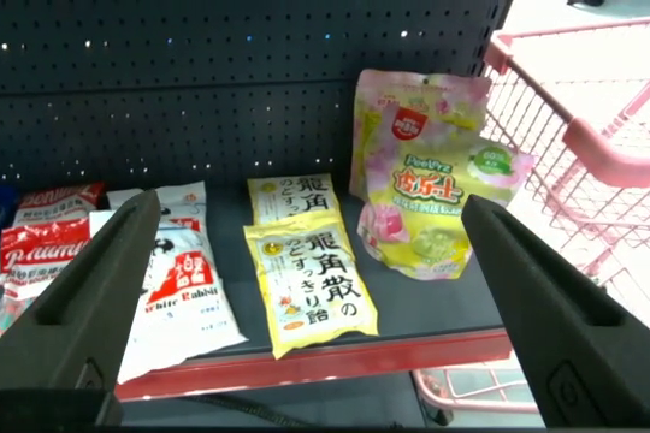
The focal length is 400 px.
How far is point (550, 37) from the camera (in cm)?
57.2
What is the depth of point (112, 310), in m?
0.09
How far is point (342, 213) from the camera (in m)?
0.59
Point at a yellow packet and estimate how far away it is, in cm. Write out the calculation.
Location: (318, 304)
Edges: (261, 292), (355, 270)
Span in pixels = sqrt((355 - 261)^2 + (292 - 270)^2) = 97 px
True span ≈ 11.7 cm
Distance = focal length * true span / span in pixels = 400 * 11.7 / 97 = 48.2 cm
